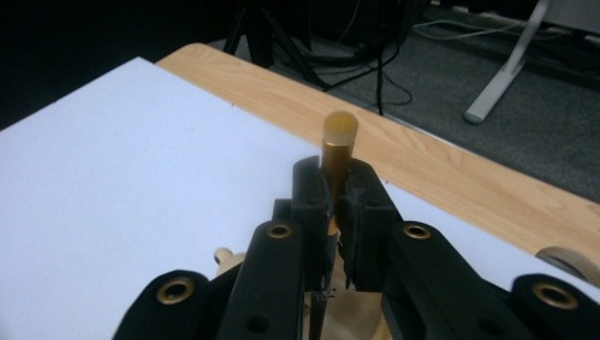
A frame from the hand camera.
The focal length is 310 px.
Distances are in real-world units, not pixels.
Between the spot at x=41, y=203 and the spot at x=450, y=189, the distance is 15.2 in.
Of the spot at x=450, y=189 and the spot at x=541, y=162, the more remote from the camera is the spot at x=541, y=162.
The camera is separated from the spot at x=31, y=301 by 9.0 in.
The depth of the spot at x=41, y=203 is 11.3 in.
